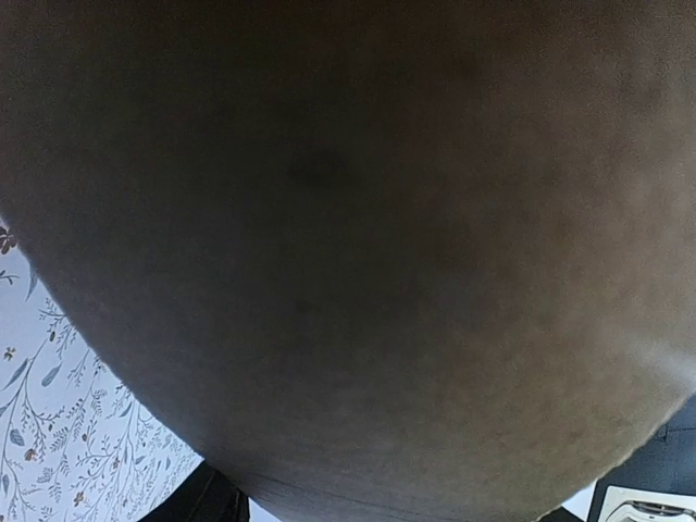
Which is nearer to us in this shot, the point at [131, 439] or the point at [169, 468]?
the point at [131, 439]

depth from camera for the point at [157, 435]
A rough figure will do.
44 cm

Which one is less deep in the scene, the point at [78, 405] or the point at [117, 446]?
the point at [78, 405]

I'd like the distance from the camera to the point at [58, 470]. A rough figure will do.
23 cm

the depth at the point at [63, 392]? A rough figure will do.
23 cm

